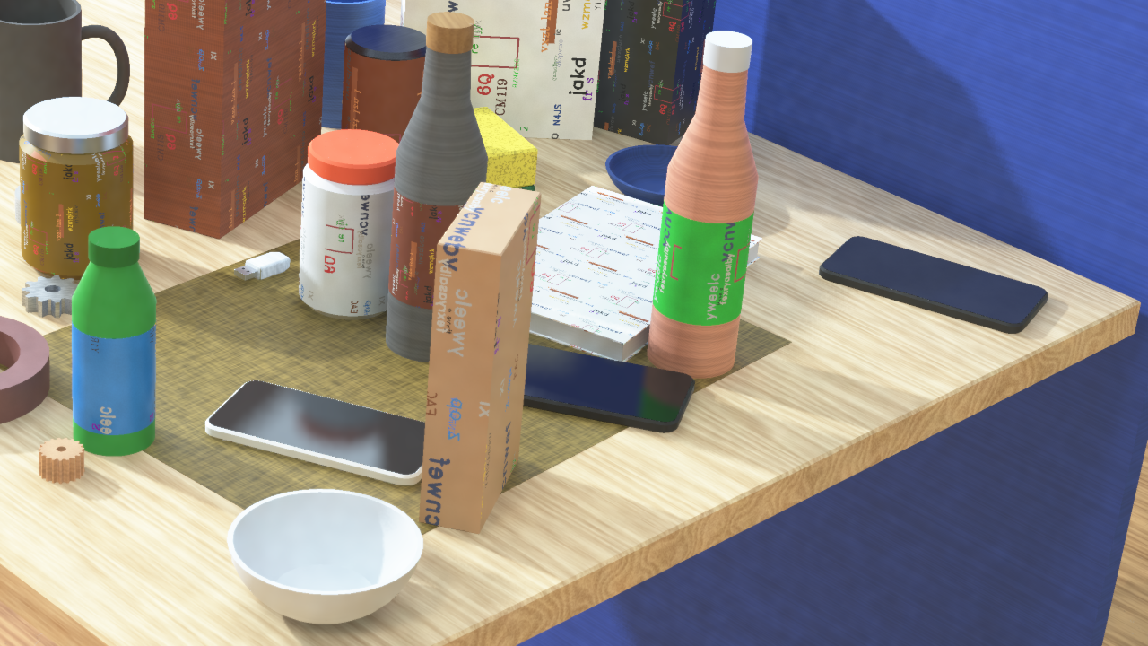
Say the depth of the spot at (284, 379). approximately 5.2 ft
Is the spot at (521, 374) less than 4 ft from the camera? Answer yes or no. no
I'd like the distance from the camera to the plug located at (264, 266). approximately 5.6 ft
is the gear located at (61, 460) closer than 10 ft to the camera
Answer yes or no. yes
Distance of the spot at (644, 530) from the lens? approximately 4.8 ft
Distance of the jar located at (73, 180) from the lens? approximately 5.4 ft
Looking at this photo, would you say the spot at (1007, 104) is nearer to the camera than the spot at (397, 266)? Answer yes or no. no
